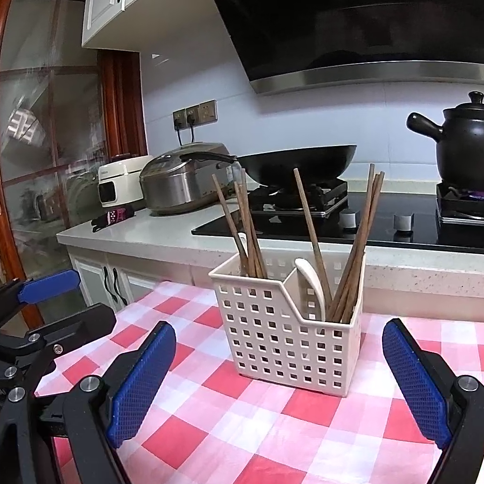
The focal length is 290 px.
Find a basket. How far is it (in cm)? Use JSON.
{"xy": [276, 345], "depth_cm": 29.4}
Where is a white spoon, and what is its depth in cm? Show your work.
Position in the image: (304, 267)
Endpoints: (301, 258), (325, 313)
Size in pixels = √((325 − 301)² + (313 − 258)²) = 60 px
True size ≈ 6.6 cm
Distance from the camera = focal length × true size ÷ size in pixels = 290 × 6.6 ÷ 60 = 31.9 cm
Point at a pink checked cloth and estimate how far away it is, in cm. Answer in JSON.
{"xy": [231, 459], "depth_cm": 22.4}
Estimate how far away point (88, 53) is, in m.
0.991
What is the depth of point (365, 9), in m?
0.555
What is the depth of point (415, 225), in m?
0.521
